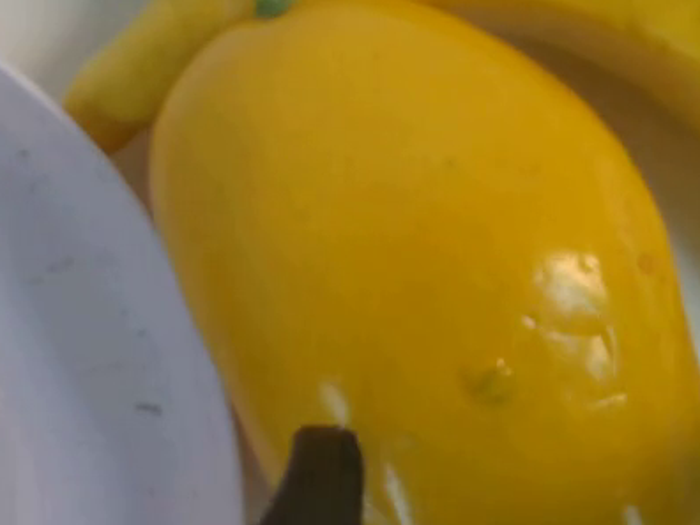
Operator: How far is the surface at column 15, row 145 from me, looking through this camera?
A) 42 millimeters
B) 319 millimeters
C) 82 millimeters
D) 162 millimeters
Robot: D
Operator: Find out if the surface at column 73, row 108 is farther than 100 millimeters from the camera
A) Yes
B) No
Robot: A
Operator: What depth does the camera see the surface at column 418, row 458 at?
A) 124 millimeters
B) 66 millimeters
Robot: A
Operator: Find the distance between the surface at column 418, row 315 and the camera.
A) 62 millimeters
B) 125 millimeters
C) 31 millimeters
Robot: B
Operator: Depth to the surface at column 600, row 421, please.
A) 124 millimeters
B) 77 millimeters
Robot: A
Operator: Depth to the surface at column 57, row 373, please.
A) 165 millimeters
B) 354 millimeters
Robot: A
Operator: Please determine how far apart the surface at column 223, row 490 and the surface at column 418, row 458 are.
A) 124 millimeters
B) 50 millimeters
C) 32 millimeters
D) 79 millimeters
Robot: B
Operator: How far does the surface at column 223, row 490 lie from the point of view of this shot?
A) 164 millimeters
B) 117 millimeters
Robot: A
